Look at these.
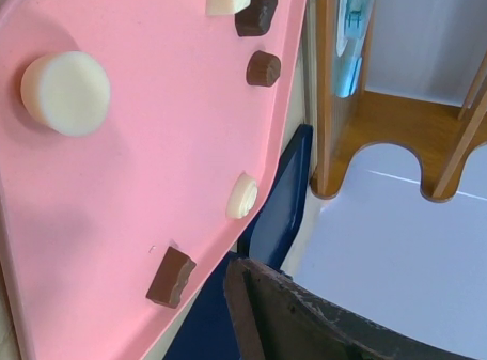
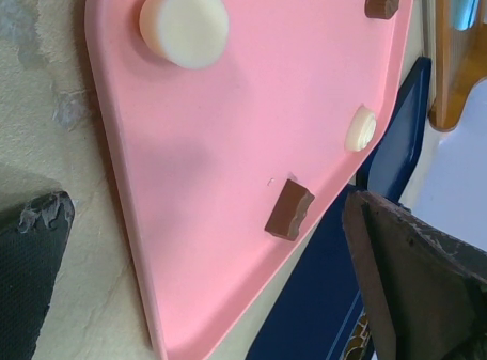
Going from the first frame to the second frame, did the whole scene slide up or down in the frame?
up

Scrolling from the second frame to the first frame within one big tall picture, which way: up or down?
up

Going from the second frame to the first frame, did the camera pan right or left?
right

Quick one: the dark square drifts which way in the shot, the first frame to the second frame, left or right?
right

